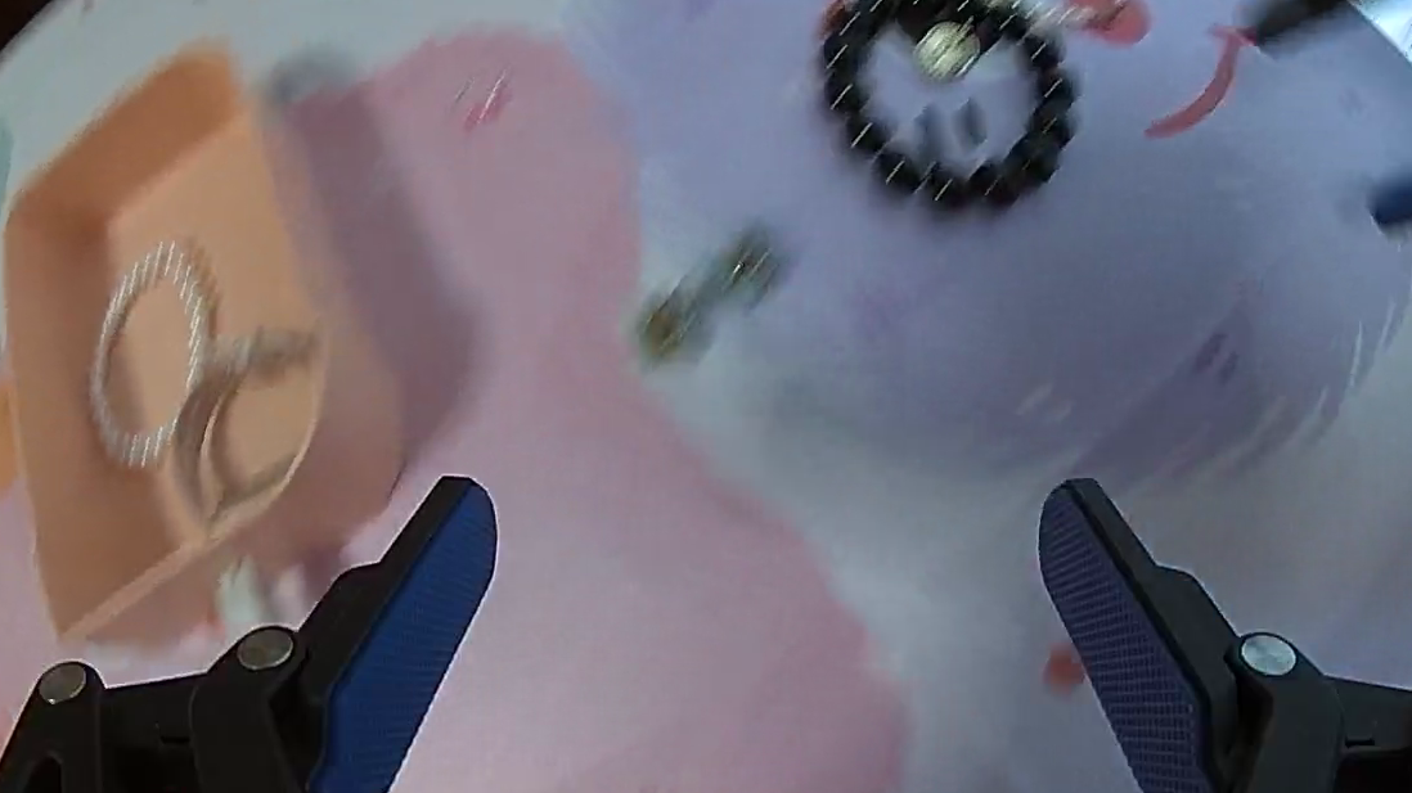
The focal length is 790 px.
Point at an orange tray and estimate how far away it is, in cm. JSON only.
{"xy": [247, 179], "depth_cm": 25.4}
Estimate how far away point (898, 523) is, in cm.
20.7
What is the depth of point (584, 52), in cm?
27.0
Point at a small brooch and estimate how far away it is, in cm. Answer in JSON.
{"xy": [706, 294], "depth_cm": 23.3}
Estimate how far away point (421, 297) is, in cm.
23.5
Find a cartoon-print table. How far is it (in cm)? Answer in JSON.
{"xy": [1212, 309], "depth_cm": 22.6}
